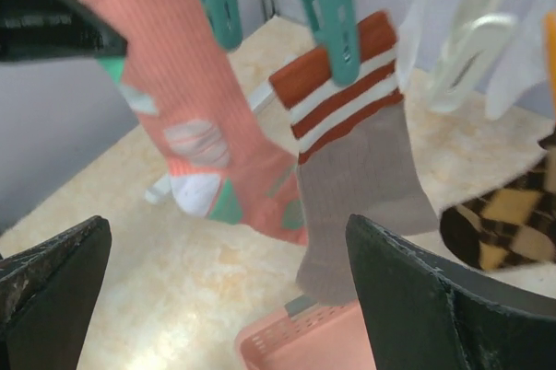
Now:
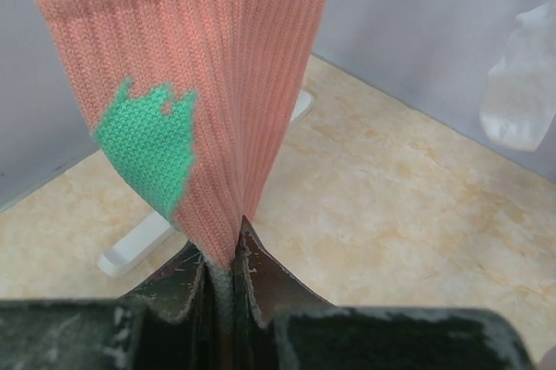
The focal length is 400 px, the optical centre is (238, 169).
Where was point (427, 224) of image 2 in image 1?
hidden
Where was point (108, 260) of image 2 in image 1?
[151, 194]
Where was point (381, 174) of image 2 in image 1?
hidden
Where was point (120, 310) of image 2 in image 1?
on the gripper
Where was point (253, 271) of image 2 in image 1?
on the gripper
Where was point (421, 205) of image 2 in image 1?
hidden
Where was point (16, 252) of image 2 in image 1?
[90, 197]
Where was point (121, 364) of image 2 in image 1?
on the gripper
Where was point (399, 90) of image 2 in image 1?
hidden
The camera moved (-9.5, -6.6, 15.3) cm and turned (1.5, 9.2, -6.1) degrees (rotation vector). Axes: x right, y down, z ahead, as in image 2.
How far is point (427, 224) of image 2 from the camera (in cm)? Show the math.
In image 1: hidden, so can't triangulate
Estimated depth ≈ 48.1 cm
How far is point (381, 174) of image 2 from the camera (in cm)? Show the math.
In image 1: hidden, so can't triangulate
Estimated depth ≈ 53.0 cm
